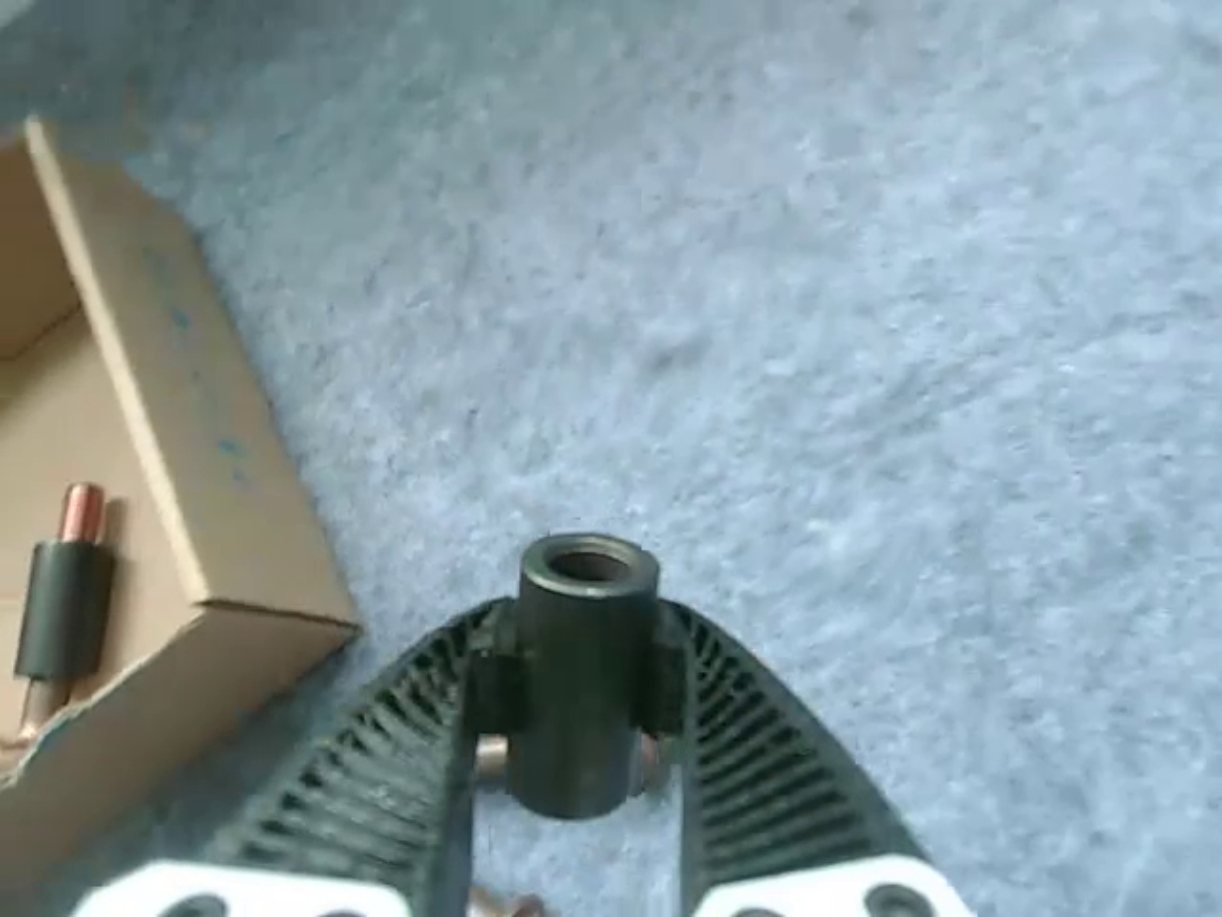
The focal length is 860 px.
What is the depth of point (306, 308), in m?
0.24
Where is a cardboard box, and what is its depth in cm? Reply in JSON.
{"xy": [128, 386], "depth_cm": 18.6}
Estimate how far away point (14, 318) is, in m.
0.26
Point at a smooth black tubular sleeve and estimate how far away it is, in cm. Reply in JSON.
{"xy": [69, 572], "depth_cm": 22.5}
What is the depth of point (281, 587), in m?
0.19
